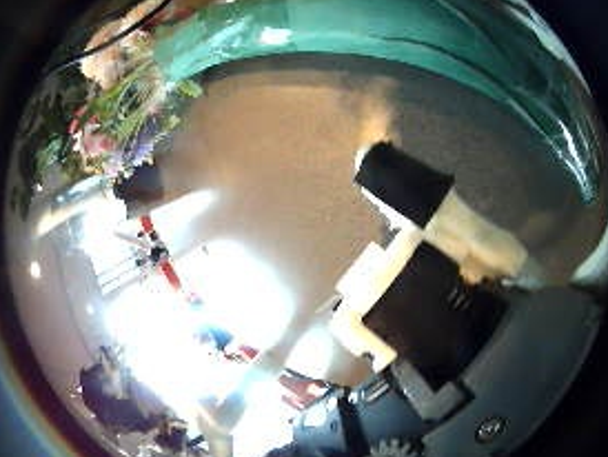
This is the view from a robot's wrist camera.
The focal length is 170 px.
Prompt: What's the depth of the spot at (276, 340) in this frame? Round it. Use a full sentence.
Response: The z-distance from the camera to the spot at (276, 340) is 9 inches.

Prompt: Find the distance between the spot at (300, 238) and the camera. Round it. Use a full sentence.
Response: Seen from the camera, the spot at (300, 238) lies at a depth of 5 inches.

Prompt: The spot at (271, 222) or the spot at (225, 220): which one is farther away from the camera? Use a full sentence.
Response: As for the spot at (271, 222) and the spot at (225, 220), the farther away is the spot at (225, 220).

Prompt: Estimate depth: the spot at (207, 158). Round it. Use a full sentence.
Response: The camera depth at the spot at (207, 158) is 6 inches.

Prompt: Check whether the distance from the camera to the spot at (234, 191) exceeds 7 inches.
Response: No.

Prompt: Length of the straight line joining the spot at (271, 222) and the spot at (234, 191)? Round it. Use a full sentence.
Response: Measured in 3D, the distance from the spot at (271, 222) to the spot at (234, 191) is 2 inches.

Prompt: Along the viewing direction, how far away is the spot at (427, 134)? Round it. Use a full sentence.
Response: From the lens, the spot at (427, 134) is about 2 inches away.

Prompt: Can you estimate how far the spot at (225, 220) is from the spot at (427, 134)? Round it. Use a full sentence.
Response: The distance of the spot at (427, 134) from the spot at (225, 220) is about 7 inches.

